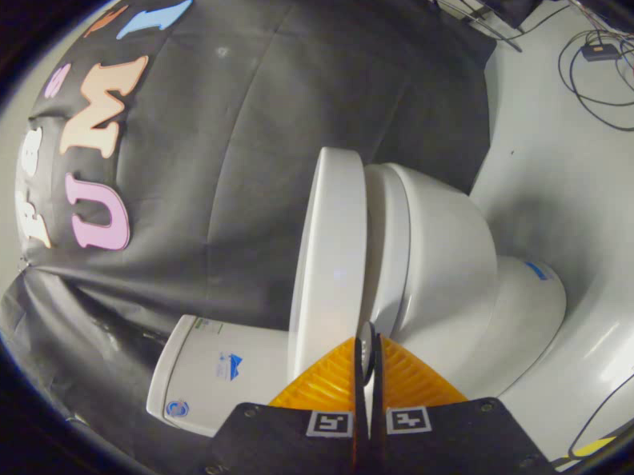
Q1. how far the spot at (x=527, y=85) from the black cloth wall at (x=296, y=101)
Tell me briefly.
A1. Just about 660 millimeters.

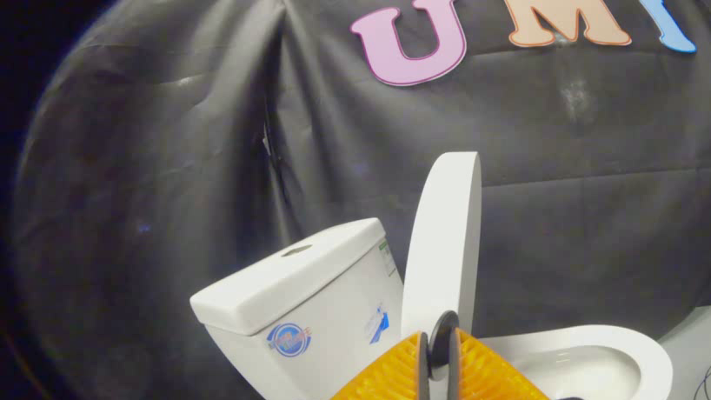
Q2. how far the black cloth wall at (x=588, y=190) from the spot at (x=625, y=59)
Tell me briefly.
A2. Just about 440 millimeters.

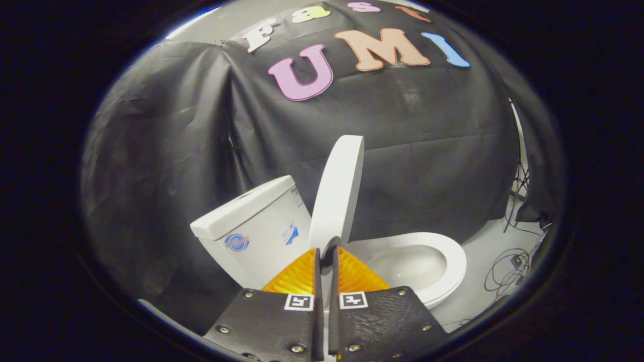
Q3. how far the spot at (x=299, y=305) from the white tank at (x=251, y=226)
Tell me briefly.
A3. Just about 284 millimeters.

